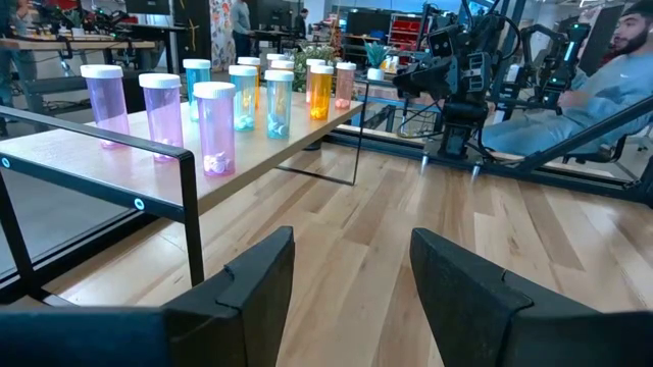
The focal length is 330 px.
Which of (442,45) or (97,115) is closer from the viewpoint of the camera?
(97,115)

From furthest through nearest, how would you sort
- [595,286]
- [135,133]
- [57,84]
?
1. [57,84]
2. [595,286]
3. [135,133]

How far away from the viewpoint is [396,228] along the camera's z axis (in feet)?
1.563

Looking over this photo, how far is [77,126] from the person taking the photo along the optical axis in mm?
207

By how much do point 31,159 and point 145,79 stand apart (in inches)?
4.01

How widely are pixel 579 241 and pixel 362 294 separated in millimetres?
365

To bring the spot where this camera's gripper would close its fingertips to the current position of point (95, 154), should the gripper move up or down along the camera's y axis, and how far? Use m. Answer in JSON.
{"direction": "up", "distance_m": 0.044}

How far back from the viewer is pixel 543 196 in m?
0.627

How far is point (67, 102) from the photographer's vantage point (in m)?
3.148

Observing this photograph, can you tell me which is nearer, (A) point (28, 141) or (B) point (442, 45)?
(A) point (28, 141)

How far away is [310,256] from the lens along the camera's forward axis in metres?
0.400

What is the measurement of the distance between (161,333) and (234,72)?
0.315m

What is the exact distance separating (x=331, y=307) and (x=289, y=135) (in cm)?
17.9

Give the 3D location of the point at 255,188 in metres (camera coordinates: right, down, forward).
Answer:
(-0.123, 0.003, 0.557)

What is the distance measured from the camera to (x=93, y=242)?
36.7 cm

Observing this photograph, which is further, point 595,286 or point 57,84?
point 57,84

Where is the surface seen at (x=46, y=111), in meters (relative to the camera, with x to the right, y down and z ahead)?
(-2.529, -0.670, 2.929)

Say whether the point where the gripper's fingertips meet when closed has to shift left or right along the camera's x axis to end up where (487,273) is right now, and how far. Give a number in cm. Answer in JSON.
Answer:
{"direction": "right", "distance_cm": 2.5}

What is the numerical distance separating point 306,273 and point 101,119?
0.801ft

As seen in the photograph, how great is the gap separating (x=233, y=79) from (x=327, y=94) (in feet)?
0.440

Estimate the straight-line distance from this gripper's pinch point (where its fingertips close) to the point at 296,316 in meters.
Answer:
0.236

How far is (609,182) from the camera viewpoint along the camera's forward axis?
675 millimetres

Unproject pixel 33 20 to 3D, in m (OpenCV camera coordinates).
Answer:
(-2.510, -1.407, 2.785)

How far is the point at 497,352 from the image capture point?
64 mm

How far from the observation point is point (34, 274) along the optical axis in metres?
0.310

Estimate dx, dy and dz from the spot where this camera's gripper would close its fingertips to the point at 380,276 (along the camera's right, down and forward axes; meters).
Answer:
(0.049, 0.085, 0.269)

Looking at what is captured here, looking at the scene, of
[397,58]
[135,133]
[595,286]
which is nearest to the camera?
[135,133]
